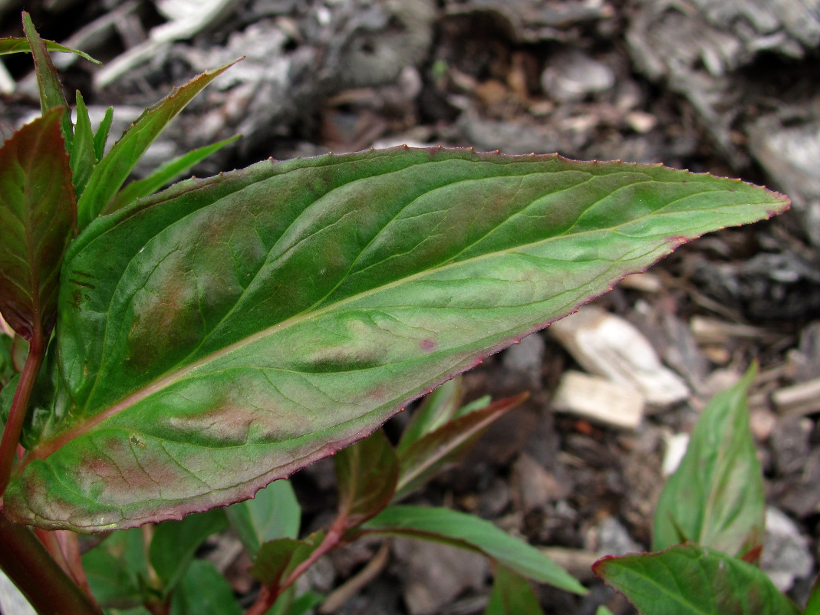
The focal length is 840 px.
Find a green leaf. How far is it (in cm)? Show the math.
Location: (320, 308)
Endpoints: (27, 430), (784, 198)
Size in pixels = sqrt((784 - 27)^2 + (430 - 198)^2) = 792 px
Physical size: about 12.5 cm
Distance = focal length * physical size / size in pixels = 840 * 12.5 / 792 = 13.3 cm
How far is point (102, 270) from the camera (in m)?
0.130
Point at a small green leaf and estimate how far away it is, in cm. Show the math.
Location: (27, 224)
Endpoints: (20, 334), (37, 119)
Size in pixels = sqrt((37 - 20)^2 + (334 - 119)^2) = 216 px
Physical size: about 3.2 cm
Distance = focal length * physical size / size in pixels = 840 * 3.2 / 216 = 12.4 cm
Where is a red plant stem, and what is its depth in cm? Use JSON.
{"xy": [16, 415], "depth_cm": 13.3}
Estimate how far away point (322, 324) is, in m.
0.133
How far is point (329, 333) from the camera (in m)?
0.131
